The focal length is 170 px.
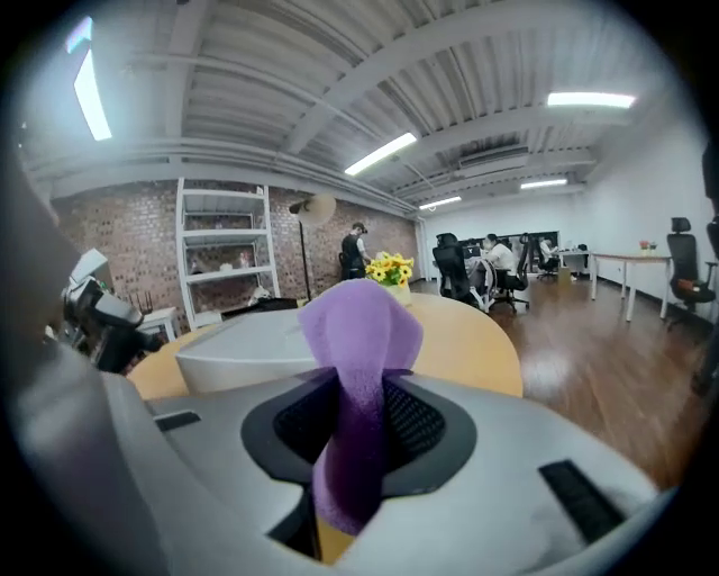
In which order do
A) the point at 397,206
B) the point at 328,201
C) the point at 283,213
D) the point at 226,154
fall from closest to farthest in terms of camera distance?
the point at 328,201
the point at 226,154
the point at 283,213
the point at 397,206

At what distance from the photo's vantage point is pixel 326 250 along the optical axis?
3.146 metres

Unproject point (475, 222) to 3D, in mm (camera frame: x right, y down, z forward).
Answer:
(3274, -1687, 4100)

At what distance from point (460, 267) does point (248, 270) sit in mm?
2290

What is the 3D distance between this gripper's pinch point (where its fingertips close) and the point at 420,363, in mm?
189

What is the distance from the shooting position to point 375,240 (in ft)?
13.944

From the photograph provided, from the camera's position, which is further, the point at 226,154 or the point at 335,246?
the point at 335,246

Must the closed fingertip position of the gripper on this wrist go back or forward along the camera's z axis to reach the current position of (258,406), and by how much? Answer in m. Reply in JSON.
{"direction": "back", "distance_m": 0.051}

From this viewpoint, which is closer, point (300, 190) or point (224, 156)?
point (224, 156)

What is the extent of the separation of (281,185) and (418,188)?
3.437 m

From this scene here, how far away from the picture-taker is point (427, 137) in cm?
221.0

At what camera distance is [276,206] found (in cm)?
246.4

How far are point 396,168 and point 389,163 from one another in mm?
184

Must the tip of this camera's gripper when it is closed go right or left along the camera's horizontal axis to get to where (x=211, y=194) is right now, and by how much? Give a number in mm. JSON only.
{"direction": "left", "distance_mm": 1507}

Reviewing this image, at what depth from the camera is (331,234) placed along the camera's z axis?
326.0 cm

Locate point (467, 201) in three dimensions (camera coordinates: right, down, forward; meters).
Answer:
(3.041, -2.252, 4.041)

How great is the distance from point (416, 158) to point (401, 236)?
9.312ft

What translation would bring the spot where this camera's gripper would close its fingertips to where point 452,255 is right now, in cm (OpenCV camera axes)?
(103.2, -34.2, 162.9)

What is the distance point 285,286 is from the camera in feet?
8.371

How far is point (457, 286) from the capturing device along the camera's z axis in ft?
5.833

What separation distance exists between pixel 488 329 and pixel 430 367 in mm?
183

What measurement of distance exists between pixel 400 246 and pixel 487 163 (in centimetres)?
319.4

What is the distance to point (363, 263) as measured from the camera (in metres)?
2.923

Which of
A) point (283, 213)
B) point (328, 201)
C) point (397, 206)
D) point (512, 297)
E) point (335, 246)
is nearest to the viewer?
point (328, 201)

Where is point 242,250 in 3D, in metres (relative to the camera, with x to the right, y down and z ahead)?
(-1.643, -0.441, 2.068)

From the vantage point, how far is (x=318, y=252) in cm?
302.2

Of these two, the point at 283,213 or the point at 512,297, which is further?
the point at 283,213
